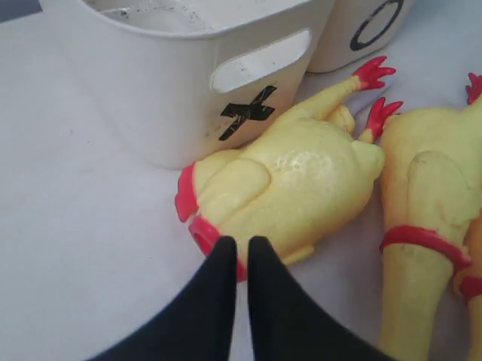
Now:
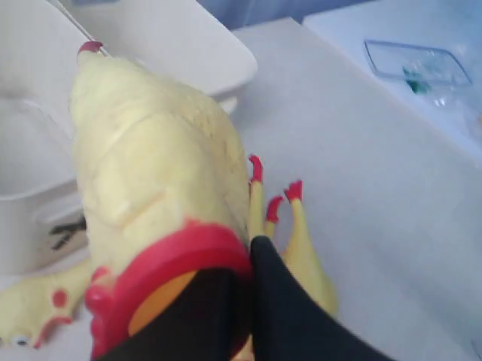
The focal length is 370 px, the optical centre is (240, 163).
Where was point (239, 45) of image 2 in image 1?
out of view
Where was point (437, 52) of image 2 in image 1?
out of view
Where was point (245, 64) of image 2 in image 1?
out of view
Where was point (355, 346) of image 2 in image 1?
on the gripper
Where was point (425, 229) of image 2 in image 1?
out of view
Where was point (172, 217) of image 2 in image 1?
moved
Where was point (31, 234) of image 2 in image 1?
[204, 108]
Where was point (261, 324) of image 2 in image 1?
on the gripper
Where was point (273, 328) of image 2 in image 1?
on the gripper
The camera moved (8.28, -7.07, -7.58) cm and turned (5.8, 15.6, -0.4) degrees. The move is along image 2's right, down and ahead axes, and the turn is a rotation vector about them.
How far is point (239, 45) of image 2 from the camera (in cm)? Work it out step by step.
Same point in image 1: out of view, so can't triangulate
Estimated depth ≈ 48.6 cm
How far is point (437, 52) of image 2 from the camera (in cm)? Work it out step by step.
Same point in image 1: out of view, so can't triangulate
Estimated depth ≈ 112.8 cm
